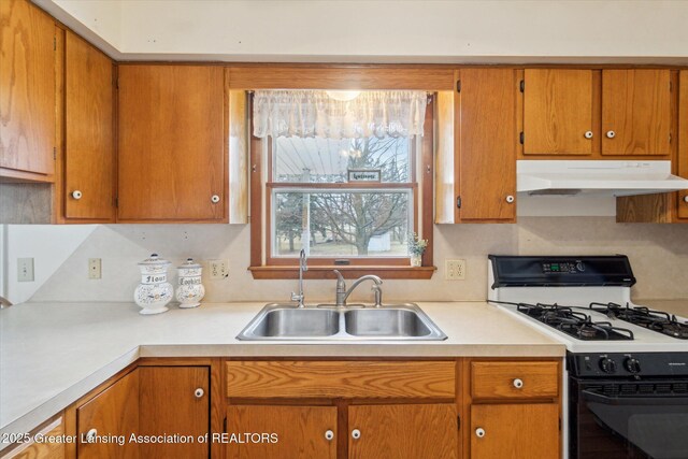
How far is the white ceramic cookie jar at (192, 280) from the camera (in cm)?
179.9
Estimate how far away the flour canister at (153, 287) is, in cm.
170.2
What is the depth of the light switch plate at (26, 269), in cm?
188.1
